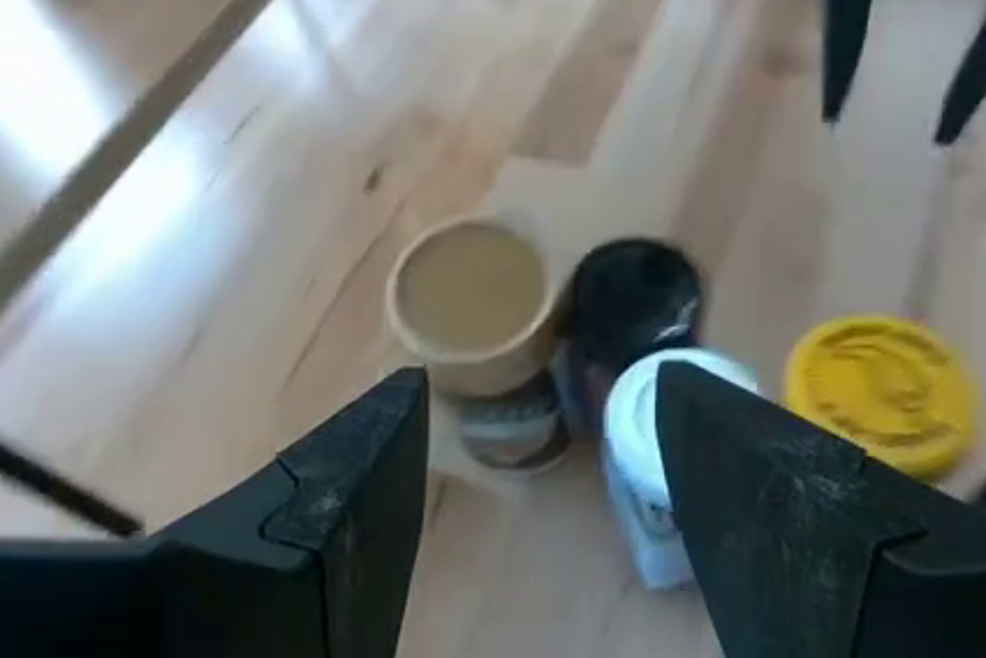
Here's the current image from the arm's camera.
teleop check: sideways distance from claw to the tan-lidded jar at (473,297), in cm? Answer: 0.8 to the left
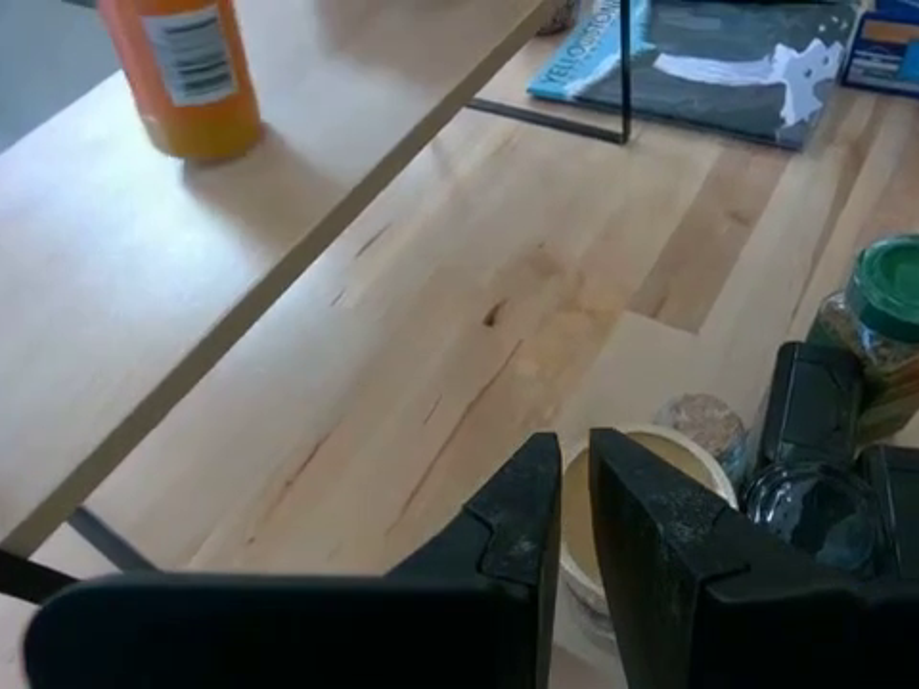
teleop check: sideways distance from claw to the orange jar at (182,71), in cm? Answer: 13.9 to the left
